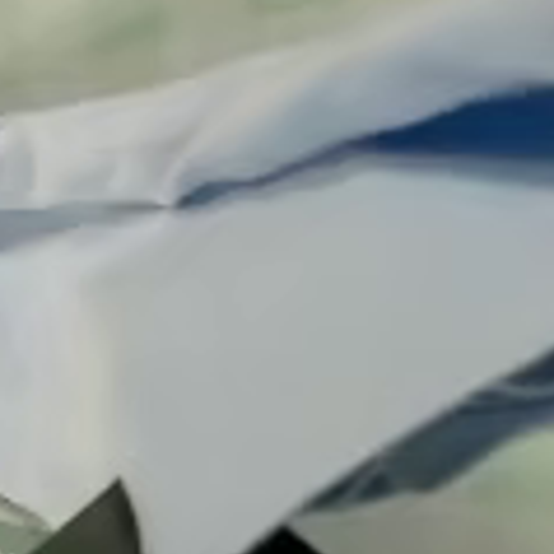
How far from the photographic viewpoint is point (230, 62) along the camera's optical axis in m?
0.364

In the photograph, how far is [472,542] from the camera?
325mm

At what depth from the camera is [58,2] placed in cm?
41.3

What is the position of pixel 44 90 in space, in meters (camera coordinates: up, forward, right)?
(0.075, 0.421, -0.093)

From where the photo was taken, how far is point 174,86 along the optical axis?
37.7 cm

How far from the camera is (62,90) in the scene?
415 mm

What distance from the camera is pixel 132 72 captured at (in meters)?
0.391

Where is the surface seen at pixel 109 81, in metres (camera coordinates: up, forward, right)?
(0.074, 0.399, -0.063)

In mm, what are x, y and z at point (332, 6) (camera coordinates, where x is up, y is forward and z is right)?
(84, 337, 17)

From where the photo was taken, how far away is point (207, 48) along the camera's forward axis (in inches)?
14.51

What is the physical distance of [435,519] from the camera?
0.331m

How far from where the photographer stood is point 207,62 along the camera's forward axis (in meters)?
0.369
